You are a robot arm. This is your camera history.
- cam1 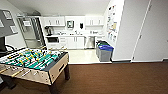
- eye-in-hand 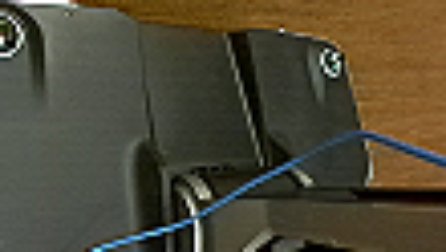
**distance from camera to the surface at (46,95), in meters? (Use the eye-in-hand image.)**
Roughly 0.435 m from the viewpoint.

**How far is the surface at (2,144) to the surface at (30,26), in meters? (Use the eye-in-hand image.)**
I'd say 0.146 m.

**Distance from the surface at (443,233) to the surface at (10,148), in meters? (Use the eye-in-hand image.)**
approx 0.410 m

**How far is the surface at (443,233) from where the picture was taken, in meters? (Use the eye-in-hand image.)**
It's 0.202 m away.

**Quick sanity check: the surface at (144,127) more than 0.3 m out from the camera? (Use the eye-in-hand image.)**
yes

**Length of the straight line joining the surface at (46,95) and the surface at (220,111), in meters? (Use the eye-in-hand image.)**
Best guess: 0.258 m.

